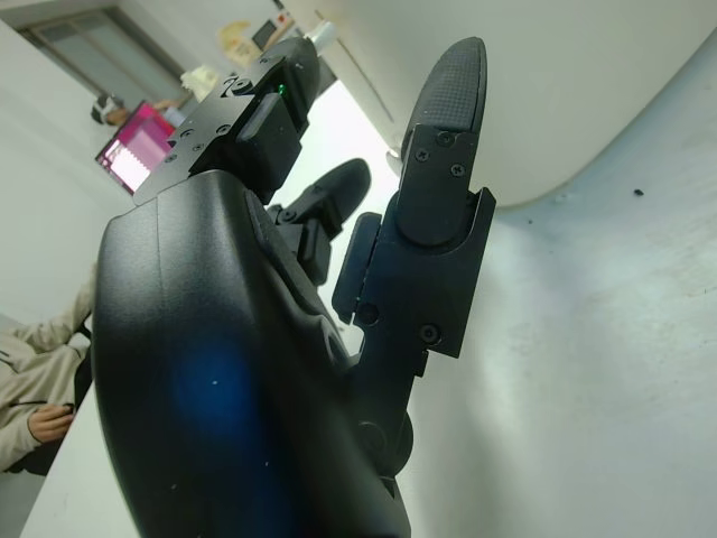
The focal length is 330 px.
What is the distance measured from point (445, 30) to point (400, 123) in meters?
0.049

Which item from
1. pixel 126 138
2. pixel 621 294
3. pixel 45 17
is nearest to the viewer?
pixel 621 294

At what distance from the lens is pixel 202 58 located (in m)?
2.821

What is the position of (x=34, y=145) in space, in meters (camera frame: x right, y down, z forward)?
(-1.737, -0.635, 1.795)

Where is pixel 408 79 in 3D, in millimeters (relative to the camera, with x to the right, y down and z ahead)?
(25, -76, 139)

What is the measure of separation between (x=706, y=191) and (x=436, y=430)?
13.6cm

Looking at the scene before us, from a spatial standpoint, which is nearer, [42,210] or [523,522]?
[523,522]

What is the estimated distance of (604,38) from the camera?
12.8 centimetres

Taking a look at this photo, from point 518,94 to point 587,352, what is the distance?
10.2cm

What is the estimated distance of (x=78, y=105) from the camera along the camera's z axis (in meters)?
2.100

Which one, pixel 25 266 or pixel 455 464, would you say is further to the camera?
pixel 25 266

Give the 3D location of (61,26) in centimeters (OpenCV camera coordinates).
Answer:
(-203.9, -165.4, 226.8)

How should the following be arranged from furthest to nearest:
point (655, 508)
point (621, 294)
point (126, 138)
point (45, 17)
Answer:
point (45, 17) → point (126, 138) → point (621, 294) → point (655, 508)

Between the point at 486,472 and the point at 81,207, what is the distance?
2349mm

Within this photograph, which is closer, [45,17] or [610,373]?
[610,373]

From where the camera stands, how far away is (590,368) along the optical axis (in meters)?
0.114

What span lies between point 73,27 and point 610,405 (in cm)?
352.5

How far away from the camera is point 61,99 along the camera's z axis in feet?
6.651

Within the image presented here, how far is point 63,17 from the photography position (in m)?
2.315

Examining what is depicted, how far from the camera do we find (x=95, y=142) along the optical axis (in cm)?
207.8

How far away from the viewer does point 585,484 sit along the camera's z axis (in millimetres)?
99

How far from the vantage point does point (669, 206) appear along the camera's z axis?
0.124 meters

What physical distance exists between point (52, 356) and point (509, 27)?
1.456 m
